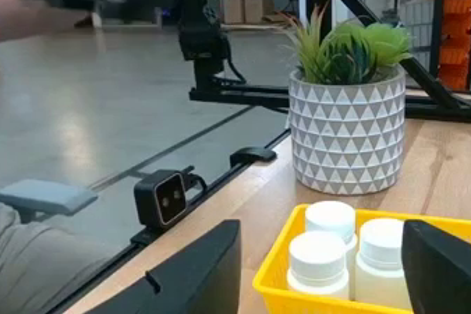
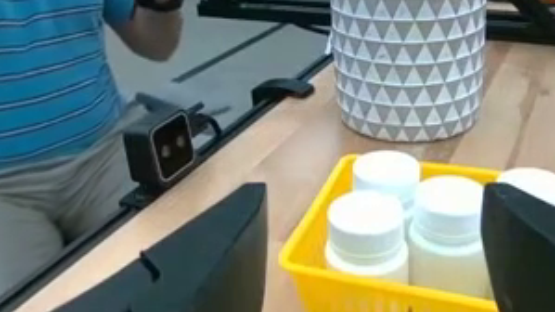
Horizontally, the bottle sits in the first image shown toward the right.
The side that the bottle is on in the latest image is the right.
